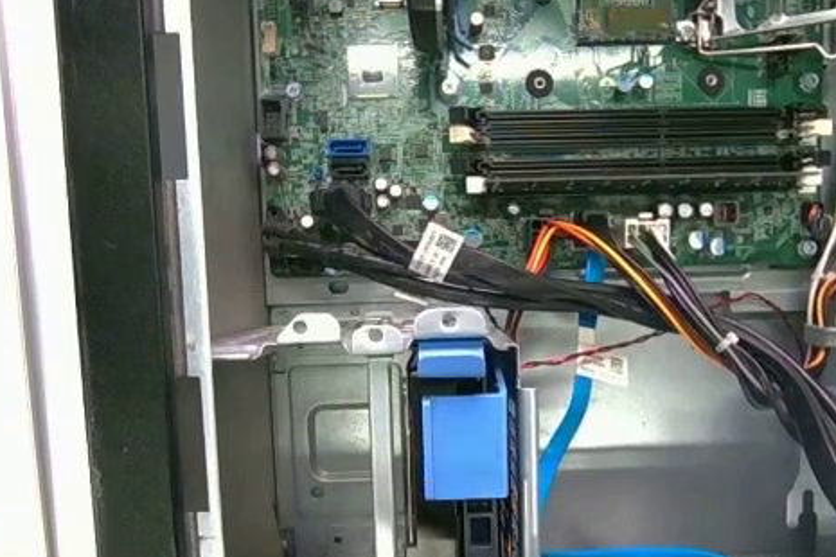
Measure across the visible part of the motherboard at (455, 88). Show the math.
Physical size ≈ 24.6 cm
Edges: (257, 88), (822, 88)
Size in the image = 822 - 257 = 565 px
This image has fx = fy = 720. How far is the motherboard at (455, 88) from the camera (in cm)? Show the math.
Distance = focal length × physical size / size in the image = 720 × 24.6 / 565 = 31.3 cm
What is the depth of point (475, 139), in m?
0.294
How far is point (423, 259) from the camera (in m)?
0.246
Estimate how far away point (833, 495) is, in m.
0.224
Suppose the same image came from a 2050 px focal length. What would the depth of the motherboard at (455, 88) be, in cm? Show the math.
Distance = focal length × physical size / size in the image = 2050 × 24.6 / 565 = 89.3 cm
